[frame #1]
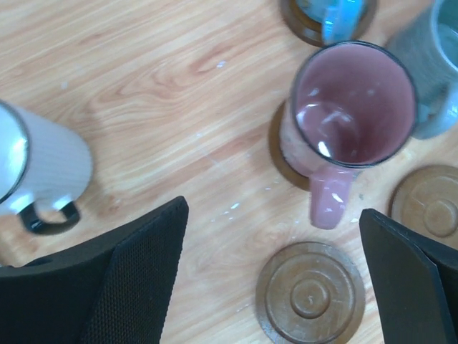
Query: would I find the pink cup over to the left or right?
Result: right
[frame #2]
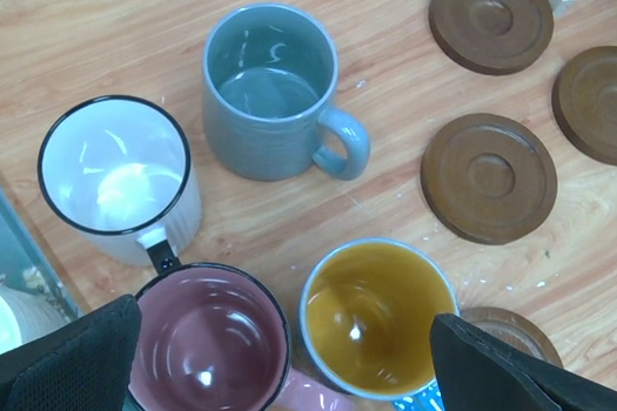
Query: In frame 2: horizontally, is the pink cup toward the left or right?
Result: left
